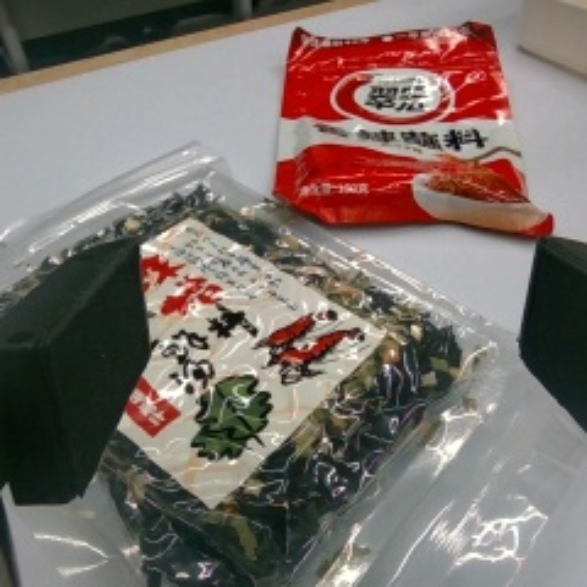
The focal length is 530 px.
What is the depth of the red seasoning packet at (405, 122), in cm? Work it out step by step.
True size ≈ 15.5 cm
Opposite edges: (282, 114), (514, 130)
Size in pixels = √((514 - 282)² + (130 - 114)²) = 233 px
Distance = focal length × true size / size in pixels = 530 × 15.5 / 233 = 35.3 cm
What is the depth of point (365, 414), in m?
0.193
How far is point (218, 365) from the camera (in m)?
0.203
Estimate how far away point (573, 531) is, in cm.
17.6
